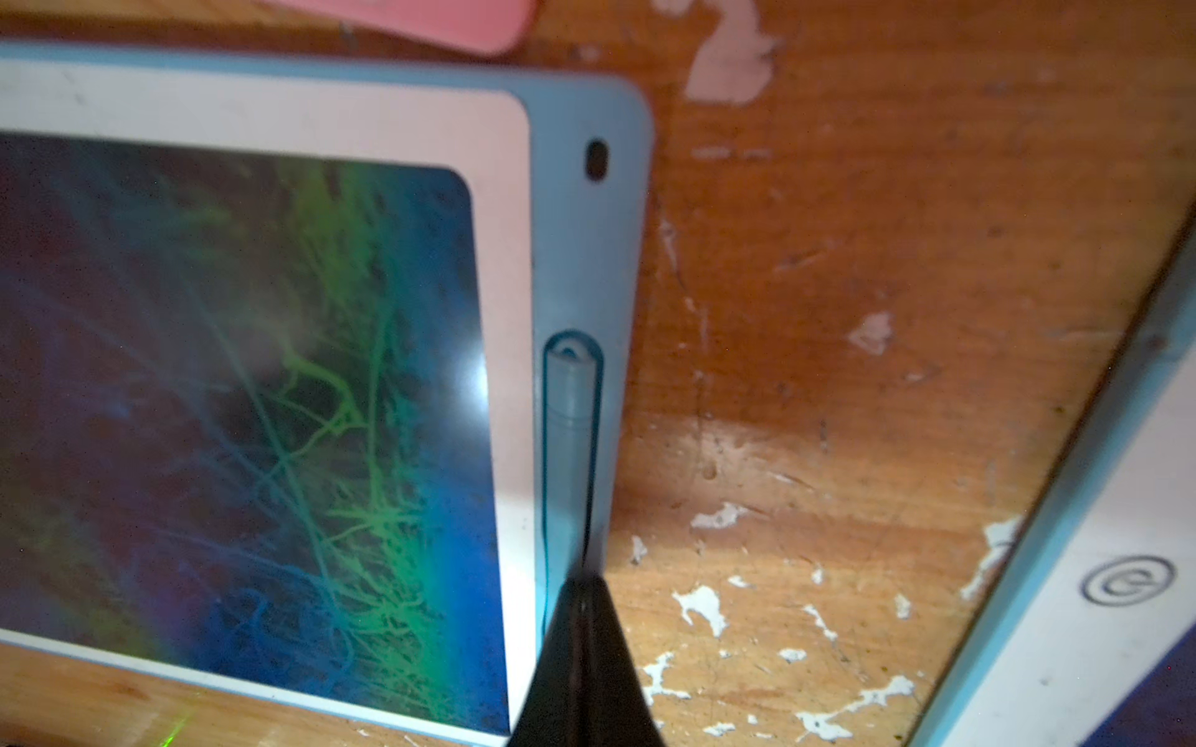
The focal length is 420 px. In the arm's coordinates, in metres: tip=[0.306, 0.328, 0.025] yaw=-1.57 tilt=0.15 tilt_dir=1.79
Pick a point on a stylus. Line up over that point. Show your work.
Stylus: at (570, 414)
Spot straight below the gripper: (594, 580)
Gap right in the picture ≈ -0.005 m
Gap up in the picture ≈ 0.047 m
Picture right, in the arm's axes = (cos(yaw), sin(yaw)) = (cos(-1.57), sin(-1.57)) = (0.001, -1.000)
Picture up, in the arm's axes = (-sin(yaw), cos(yaw)) = (1.000, 0.001)
Move = gap right × picture right + gap up × picture up = -0.005 × (0.001, -1.000) + 0.047 × (1.000, 0.001) = (0.047, 0.005) m
New position = tip + move = (0.306, 0.328) + (0.047, 0.005) = (0.353, 0.333) m
Length of the move = √(0.047² + 0.005²) = 0.047 m
Already lined up (within 0.02 m)? 0.047 ≥ 0.02, so no
